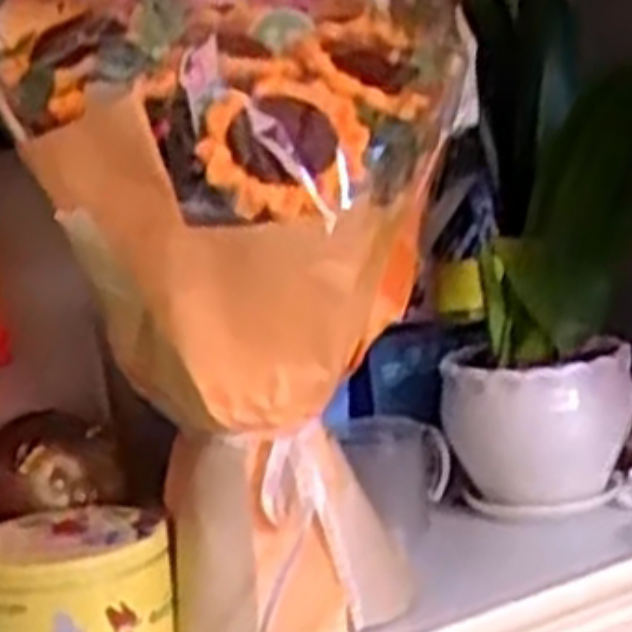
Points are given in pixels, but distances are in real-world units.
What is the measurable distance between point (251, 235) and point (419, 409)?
1.295 ft

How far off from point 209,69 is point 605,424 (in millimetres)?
431

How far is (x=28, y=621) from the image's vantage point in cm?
83.7

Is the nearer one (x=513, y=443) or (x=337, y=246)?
(x=337, y=246)

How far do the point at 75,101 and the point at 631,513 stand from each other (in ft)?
1.819

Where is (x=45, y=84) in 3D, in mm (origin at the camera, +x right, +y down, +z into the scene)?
(-150, -128, 800)

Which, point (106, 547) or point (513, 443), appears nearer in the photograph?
point (106, 547)

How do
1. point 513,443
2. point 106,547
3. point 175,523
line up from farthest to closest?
point 513,443 > point 175,523 > point 106,547

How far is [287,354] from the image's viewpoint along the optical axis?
85.9cm

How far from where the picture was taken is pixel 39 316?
1.090 metres

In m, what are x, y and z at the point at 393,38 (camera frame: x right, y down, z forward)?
(0.047, -0.173, 0.924)

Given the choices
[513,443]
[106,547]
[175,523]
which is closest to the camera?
[106,547]

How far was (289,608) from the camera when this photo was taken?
0.861m

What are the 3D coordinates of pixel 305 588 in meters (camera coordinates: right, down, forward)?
(-0.006, 0.166, 0.867)

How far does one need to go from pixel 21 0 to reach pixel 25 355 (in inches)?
13.67

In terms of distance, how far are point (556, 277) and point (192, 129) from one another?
1.297ft

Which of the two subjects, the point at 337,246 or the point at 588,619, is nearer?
the point at 337,246

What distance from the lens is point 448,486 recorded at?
3.652ft

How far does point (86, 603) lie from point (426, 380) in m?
0.379

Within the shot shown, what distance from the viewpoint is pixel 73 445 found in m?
1.019

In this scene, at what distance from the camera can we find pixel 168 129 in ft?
2.567

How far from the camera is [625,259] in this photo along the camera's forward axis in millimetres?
1090

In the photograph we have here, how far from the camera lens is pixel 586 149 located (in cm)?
92.6
